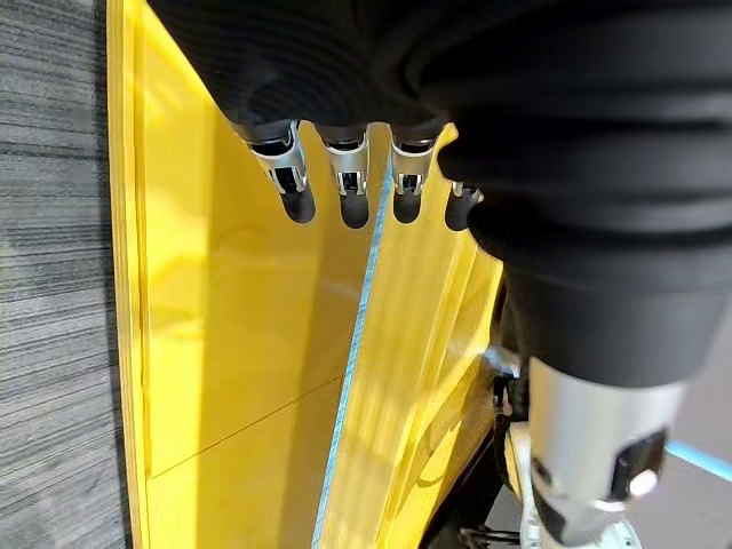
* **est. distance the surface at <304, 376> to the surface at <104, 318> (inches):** 12.1
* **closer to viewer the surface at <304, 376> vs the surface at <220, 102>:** surface at <220, 102>
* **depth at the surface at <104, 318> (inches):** 18.0
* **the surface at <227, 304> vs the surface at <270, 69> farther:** surface at <227, 304>
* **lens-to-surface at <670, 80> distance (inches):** 1.5
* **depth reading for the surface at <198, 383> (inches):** 16.9
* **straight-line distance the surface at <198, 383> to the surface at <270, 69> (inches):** 17.1
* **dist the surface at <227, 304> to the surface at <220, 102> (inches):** 14.9
